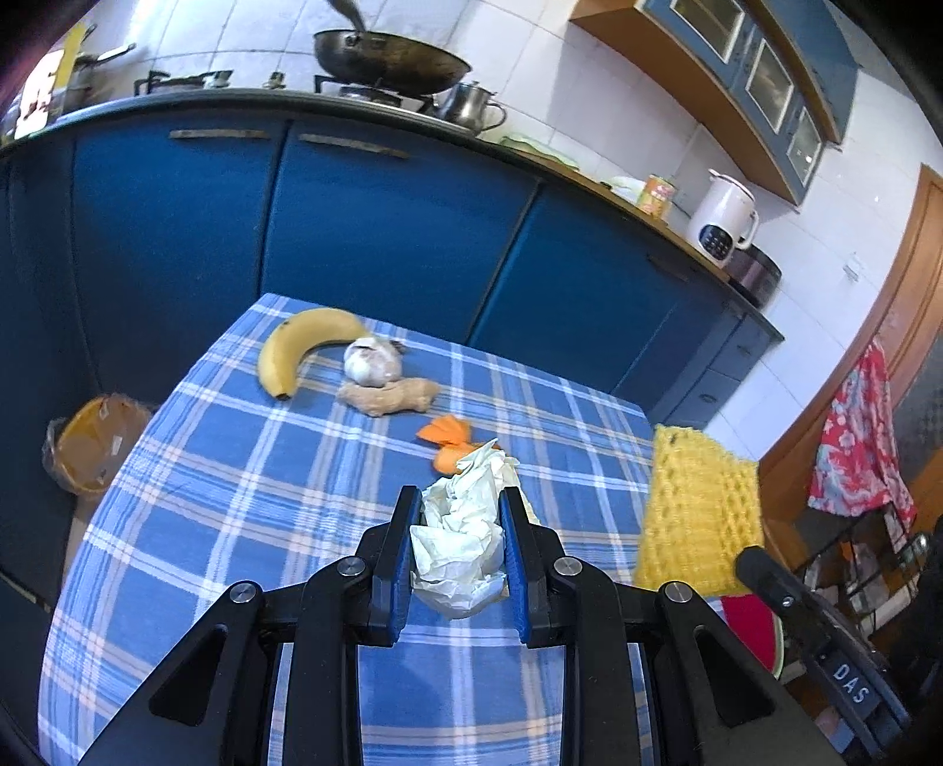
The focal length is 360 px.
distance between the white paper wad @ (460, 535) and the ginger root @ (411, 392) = 229 millimetres
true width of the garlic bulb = 53 millimetres
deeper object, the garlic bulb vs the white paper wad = The garlic bulb
